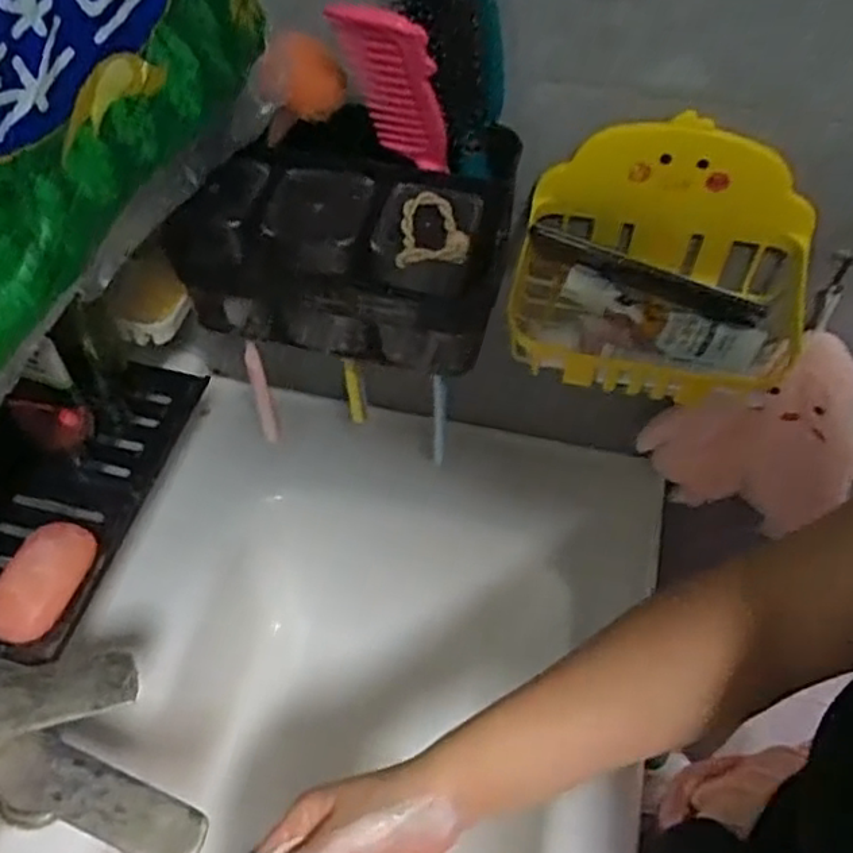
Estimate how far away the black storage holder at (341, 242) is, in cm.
55.6
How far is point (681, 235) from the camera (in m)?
0.483
